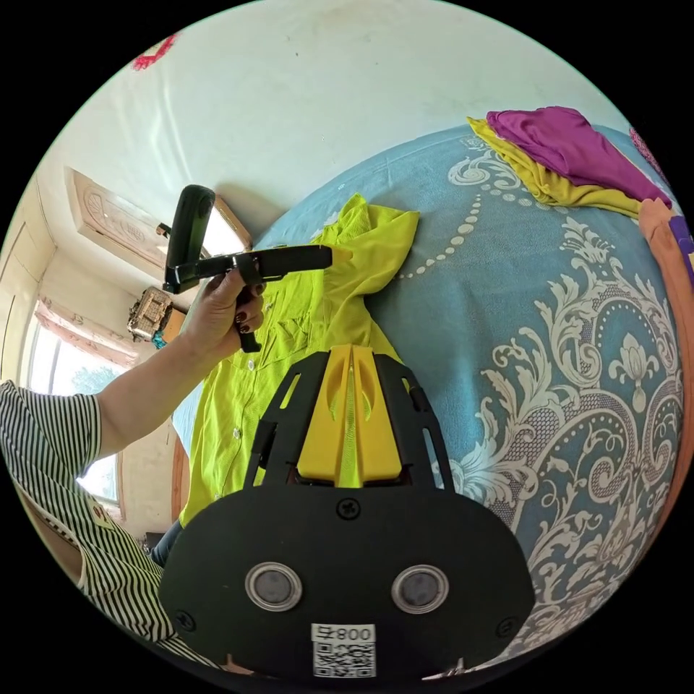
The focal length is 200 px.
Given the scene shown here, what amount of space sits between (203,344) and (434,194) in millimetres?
331

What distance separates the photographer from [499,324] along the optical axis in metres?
0.12

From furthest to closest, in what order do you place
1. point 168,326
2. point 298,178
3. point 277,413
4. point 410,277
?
point 168,326
point 298,178
point 410,277
point 277,413

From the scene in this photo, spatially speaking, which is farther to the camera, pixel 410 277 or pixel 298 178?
pixel 298 178

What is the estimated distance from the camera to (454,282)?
0.518ft

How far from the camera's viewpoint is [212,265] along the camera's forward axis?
14.7 cm

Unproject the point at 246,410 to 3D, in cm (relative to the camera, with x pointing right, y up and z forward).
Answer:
(-15.9, -8.9, 28.3)

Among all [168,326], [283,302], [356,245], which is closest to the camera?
[356,245]

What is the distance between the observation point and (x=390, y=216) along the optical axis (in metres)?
0.23

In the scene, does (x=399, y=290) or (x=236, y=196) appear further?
(x=236, y=196)

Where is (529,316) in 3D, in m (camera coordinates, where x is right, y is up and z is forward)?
(0.129, 0.026, 0.110)

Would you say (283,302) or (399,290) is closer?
(399,290)

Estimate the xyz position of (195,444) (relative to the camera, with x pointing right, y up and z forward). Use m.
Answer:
(-0.374, -0.221, 0.378)

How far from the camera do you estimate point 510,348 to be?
11.4 cm

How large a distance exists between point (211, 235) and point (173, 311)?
5.034ft

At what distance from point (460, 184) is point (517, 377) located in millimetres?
254

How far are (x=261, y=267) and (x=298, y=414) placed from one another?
13.8cm

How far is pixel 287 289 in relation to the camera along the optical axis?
0.34 meters

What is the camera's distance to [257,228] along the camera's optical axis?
683mm

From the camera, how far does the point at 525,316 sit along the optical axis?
11.2 cm

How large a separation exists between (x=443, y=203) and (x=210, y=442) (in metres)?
0.54

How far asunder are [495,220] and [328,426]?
235mm

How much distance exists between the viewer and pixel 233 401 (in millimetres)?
328
